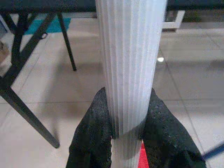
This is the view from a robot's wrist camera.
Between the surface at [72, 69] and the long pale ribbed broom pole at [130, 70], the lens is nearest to the long pale ribbed broom pole at [130, 70].
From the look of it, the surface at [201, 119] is 823 mm from the camera.
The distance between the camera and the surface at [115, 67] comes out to 55 mm.
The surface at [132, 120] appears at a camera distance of 67 mm.
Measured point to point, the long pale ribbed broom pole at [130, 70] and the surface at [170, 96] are 953 mm apart.
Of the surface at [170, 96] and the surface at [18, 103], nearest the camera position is the surface at [18, 103].
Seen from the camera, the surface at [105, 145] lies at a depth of 61 mm.
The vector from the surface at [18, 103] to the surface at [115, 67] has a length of 525 mm.
